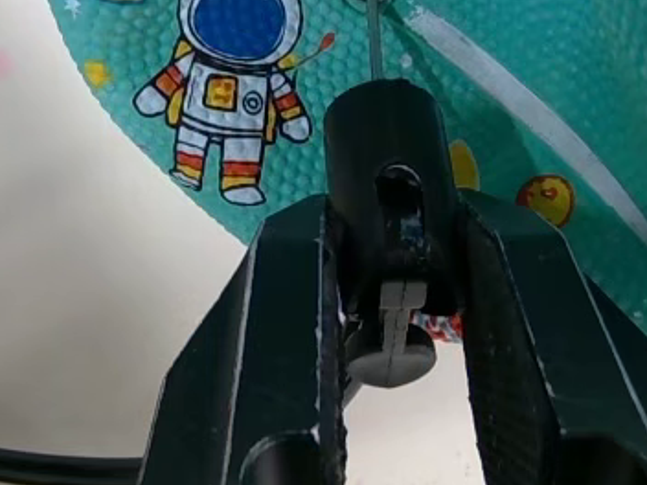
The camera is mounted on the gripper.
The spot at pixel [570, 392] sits 6.4 centimetres from the camera.
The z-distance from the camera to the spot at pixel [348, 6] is 11.3 centimetres.
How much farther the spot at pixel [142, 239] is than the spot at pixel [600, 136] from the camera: 9.9 centimetres.
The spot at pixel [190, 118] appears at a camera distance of 12.2 centimetres.
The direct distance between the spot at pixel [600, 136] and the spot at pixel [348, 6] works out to 4.4 centimetres.
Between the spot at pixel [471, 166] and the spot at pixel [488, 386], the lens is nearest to the spot at pixel [488, 386].
